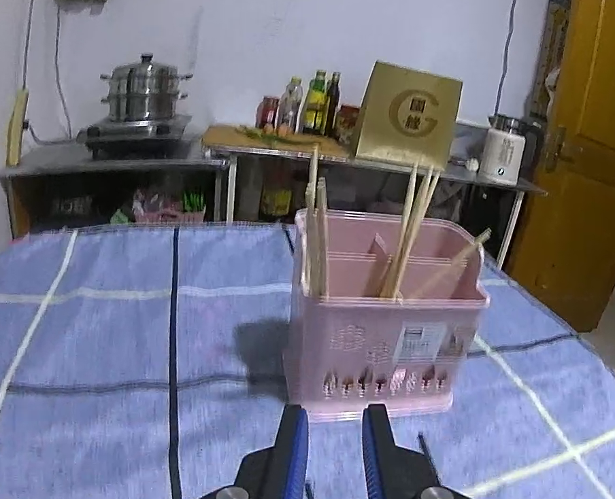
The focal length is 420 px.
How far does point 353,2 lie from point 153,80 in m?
0.829

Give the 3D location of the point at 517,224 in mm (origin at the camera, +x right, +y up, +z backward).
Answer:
(839, 121, -1537)

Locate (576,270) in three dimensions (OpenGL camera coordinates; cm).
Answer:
(125.3, -5.9, -166.8)

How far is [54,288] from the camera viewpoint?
434mm

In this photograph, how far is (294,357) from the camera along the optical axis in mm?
325

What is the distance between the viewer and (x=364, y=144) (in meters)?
1.269

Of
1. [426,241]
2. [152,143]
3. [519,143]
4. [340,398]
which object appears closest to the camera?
[340,398]

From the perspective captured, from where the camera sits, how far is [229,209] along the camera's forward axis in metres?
1.266

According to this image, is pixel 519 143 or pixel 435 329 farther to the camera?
pixel 519 143

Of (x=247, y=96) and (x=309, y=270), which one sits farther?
(x=247, y=96)

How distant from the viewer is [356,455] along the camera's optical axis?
280 mm

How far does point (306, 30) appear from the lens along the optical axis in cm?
147.5

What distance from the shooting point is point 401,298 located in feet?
1.088

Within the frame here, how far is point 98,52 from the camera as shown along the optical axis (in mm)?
1362

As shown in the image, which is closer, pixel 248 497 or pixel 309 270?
pixel 248 497

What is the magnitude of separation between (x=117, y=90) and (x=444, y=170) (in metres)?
1.088

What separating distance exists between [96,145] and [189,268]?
2.779 feet

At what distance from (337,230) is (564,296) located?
1.825 m

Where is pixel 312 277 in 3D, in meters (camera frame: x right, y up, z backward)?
(0.003, -0.019, -0.286)

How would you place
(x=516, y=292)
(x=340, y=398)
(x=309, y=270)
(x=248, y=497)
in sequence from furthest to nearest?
(x=516, y=292) → (x=340, y=398) → (x=309, y=270) → (x=248, y=497)

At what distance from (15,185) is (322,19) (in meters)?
1.236

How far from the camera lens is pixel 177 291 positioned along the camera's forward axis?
462 mm

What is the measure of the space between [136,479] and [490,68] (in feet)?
6.279
